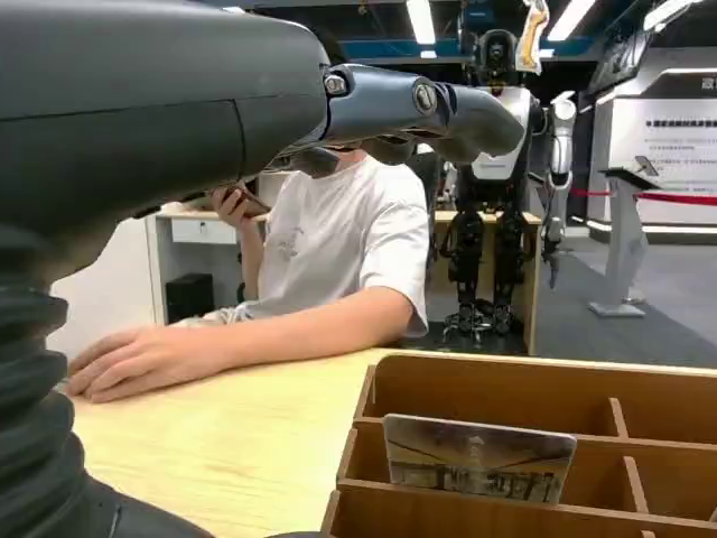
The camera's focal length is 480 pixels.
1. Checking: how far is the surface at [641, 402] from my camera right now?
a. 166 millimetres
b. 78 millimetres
a. 166 millimetres
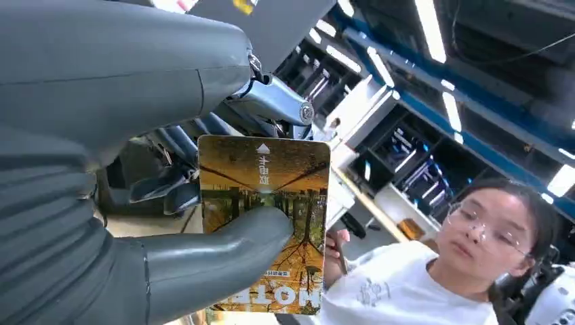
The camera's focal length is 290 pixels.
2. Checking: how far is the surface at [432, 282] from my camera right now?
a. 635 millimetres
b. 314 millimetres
a. 635 millimetres
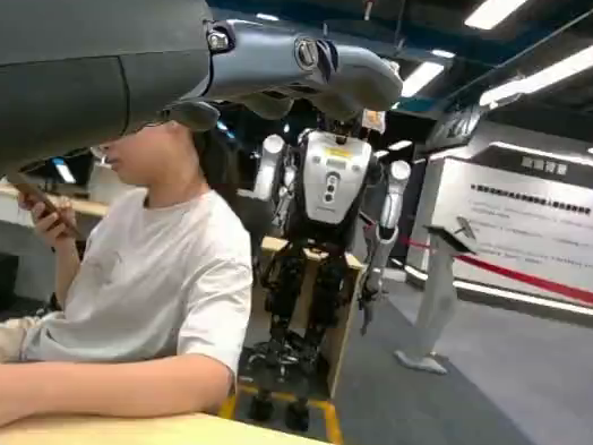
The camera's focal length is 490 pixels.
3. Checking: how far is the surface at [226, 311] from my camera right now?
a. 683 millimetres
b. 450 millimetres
a. 683 millimetres
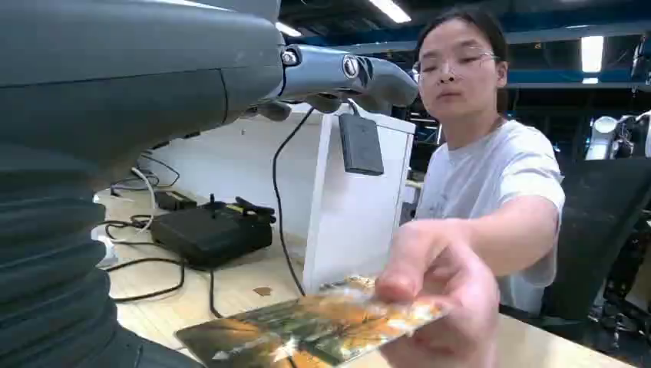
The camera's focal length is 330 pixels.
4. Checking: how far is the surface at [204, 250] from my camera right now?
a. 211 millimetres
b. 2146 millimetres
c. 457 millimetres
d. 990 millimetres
c. 457 millimetres
